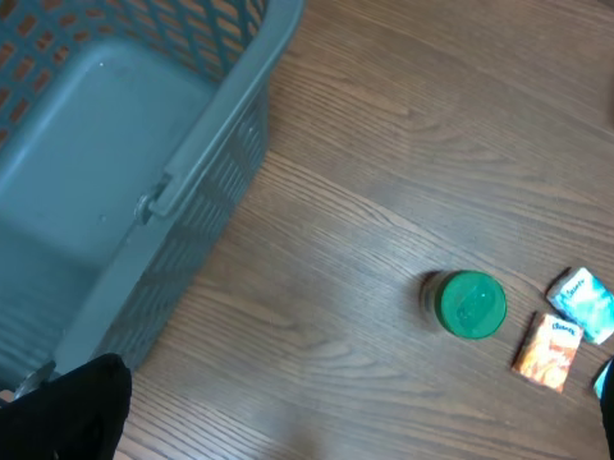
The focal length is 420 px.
is the orange packet thinner than 4 centimeters across
[A] Yes [B] No
-> [B]
What depth does the camera see the grey basket located at (105, 129) at?
[A] 26.2 centimeters [B] 46.8 centimeters
-> [B]
From the camera, how far is the orange packet?
[A] 21.6 centimeters [B] 45.3 centimeters
-> [B]
